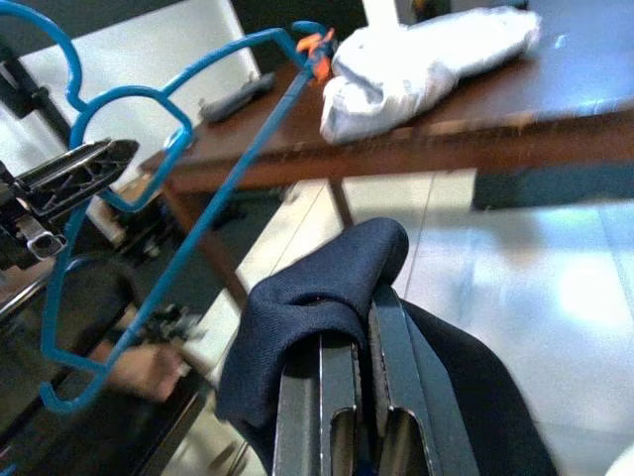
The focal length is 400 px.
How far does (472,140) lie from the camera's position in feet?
1.489

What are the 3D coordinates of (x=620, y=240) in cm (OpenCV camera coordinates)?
(83.5, 2.5, 109.6)

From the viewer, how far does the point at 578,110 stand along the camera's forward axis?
1.317 feet

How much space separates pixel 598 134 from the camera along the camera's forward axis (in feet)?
1.309

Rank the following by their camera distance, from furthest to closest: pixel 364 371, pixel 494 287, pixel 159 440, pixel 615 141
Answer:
pixel 494 287 > pixel 159 440 > pixel 615 141 > pixel 364 371

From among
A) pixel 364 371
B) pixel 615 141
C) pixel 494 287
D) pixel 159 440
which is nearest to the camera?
pixel 364 371

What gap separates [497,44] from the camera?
546 mm

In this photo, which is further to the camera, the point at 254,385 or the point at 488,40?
the point at 488,40

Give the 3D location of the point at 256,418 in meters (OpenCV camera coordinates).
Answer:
(-0.012, 0.037, 0.080)

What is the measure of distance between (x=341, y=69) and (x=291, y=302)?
0.540m

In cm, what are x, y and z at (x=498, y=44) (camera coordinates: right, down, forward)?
(24.9, -25.5, 54.6)

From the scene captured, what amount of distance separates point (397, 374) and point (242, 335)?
3.4 cm

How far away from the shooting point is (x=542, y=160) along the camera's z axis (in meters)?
0.435

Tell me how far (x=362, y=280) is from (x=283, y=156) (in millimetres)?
535

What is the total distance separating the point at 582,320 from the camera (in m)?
0.959

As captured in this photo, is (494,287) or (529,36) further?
(494,287)

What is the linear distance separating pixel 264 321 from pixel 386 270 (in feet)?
0.120

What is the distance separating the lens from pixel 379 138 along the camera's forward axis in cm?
50.6

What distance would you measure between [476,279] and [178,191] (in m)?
0.870

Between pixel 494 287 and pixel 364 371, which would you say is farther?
pixel 494 287

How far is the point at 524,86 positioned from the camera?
18.94 inches

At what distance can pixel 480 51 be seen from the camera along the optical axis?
543 mm

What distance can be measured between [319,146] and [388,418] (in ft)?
1.701
